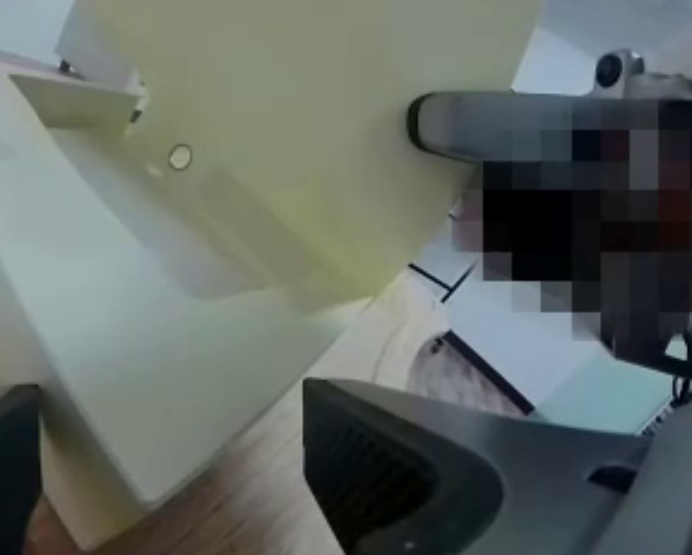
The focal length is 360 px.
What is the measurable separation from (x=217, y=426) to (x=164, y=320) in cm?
3.3

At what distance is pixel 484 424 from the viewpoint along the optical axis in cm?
7.0

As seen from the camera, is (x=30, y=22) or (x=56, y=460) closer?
(x=56, y=460)

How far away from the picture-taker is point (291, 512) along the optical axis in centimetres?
16.6

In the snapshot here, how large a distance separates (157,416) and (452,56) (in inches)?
6.19

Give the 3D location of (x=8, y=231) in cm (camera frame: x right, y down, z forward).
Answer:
(-9.5, -1.0, 7.2)

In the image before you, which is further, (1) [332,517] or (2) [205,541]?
(2) [205,541]

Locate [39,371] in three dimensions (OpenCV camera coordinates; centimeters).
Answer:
(-7.2, 2.8, 6.8)

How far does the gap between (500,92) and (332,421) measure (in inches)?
4.91

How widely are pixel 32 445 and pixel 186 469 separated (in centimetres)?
3.7

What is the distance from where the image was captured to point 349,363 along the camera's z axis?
0.303 m

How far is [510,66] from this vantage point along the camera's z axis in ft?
0.422

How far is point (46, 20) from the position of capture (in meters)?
0.533

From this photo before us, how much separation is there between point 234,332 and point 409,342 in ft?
1.164

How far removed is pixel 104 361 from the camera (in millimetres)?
75

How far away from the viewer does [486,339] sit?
11.457 ft

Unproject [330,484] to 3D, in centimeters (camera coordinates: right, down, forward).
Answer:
(-0.1, 5.0, 8.8)

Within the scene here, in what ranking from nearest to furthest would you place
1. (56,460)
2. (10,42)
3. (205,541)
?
(56,460)
(205,541)
(10,42)

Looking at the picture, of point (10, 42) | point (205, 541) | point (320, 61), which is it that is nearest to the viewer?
point (205, 541)

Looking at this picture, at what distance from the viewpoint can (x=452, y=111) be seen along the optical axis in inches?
5.45

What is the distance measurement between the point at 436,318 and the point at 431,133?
0.502m

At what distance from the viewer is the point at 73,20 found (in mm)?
368

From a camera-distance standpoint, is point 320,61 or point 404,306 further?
point 404,306
